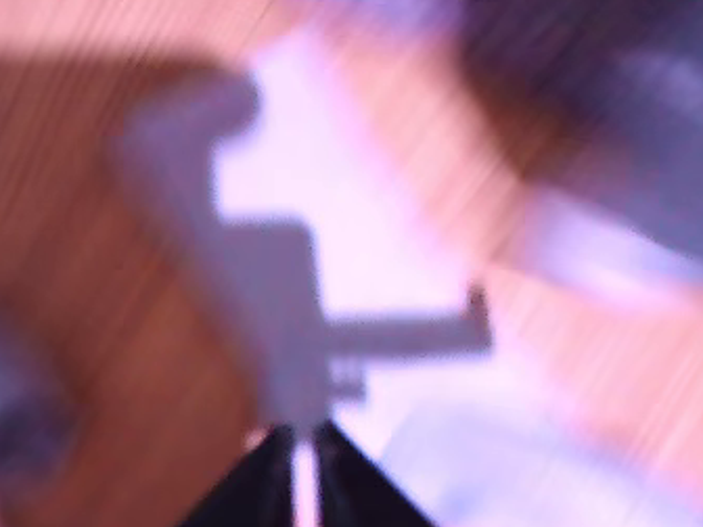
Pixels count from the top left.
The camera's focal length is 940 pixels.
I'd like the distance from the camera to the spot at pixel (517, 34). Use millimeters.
Around 307 millimeters.
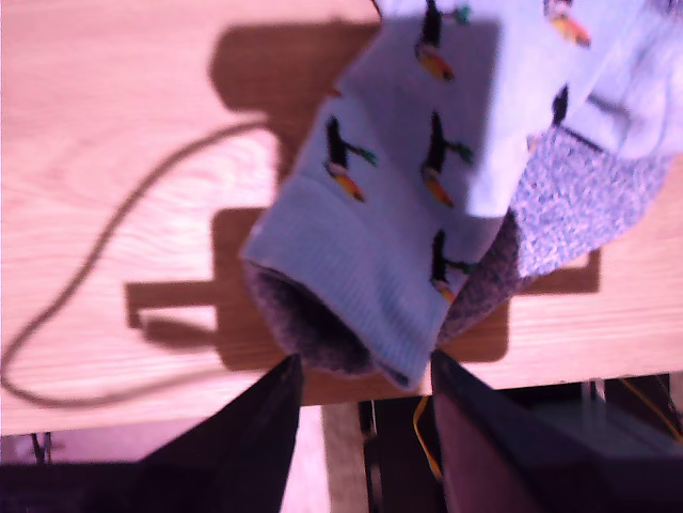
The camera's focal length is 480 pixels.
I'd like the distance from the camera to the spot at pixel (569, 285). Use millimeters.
Around 196 millimeters.
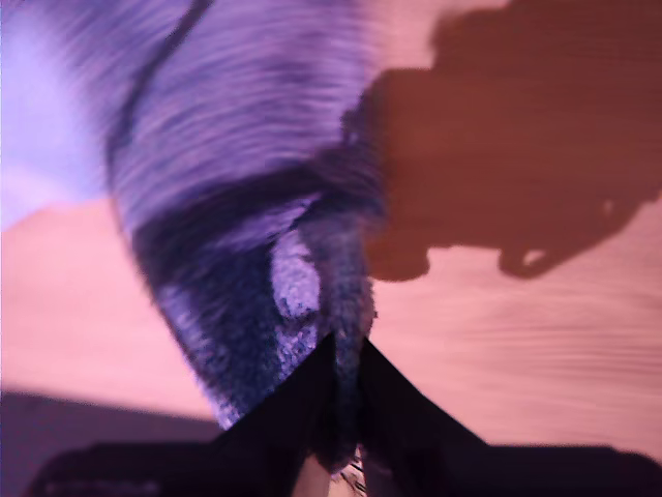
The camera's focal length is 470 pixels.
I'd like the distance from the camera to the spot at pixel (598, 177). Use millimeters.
Around 167 millimeters.
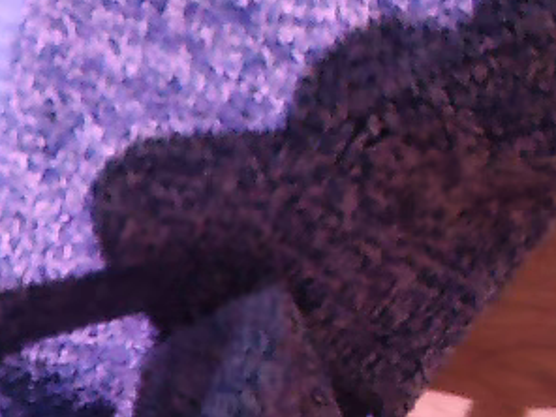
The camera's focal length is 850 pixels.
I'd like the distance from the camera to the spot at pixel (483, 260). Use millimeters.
Around 155 millimeters.
